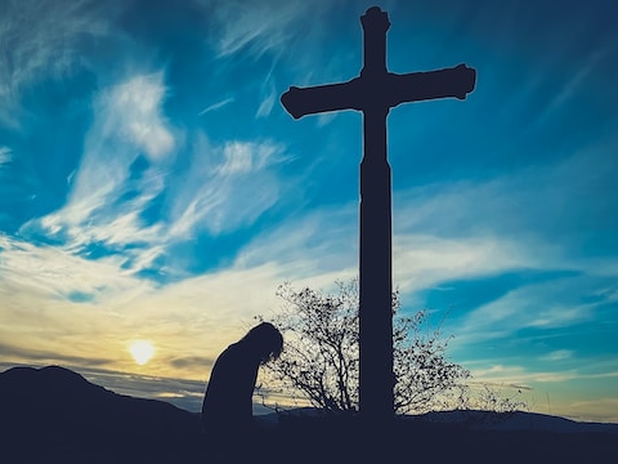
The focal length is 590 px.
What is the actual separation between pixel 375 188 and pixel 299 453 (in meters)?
3.22

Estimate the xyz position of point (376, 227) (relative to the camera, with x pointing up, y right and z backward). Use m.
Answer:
(0.05, 0.78, -6.75)

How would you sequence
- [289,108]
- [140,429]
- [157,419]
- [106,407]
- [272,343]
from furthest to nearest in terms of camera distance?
[106,407]
[157,419]
[140,429]
[272,343]
[289,108]

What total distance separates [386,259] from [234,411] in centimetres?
467

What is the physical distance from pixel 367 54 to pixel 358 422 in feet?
14.7

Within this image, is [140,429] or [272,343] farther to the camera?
[140,429]

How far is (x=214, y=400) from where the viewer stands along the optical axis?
10.0 m

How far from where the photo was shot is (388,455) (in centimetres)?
616

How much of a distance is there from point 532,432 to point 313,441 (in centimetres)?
341

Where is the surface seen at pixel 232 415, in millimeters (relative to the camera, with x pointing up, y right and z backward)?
(-3075, -1283, -9813)

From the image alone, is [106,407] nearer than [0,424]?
No

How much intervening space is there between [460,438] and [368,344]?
176 centimetres

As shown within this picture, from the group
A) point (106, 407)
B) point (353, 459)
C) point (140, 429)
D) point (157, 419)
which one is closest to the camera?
point (353, 459)

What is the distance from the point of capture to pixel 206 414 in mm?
10072

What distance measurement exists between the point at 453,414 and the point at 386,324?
826 centimetres

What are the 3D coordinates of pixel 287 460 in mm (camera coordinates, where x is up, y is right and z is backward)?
(-2679, -248, -6873)

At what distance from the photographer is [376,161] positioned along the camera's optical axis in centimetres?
690

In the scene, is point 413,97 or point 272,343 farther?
point 272,343

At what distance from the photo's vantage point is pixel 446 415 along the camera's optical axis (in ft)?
43.6

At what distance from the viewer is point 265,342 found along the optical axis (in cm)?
1037

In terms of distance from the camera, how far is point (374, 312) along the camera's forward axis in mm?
6479

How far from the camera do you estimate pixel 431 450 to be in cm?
653

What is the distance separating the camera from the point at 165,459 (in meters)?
7.92
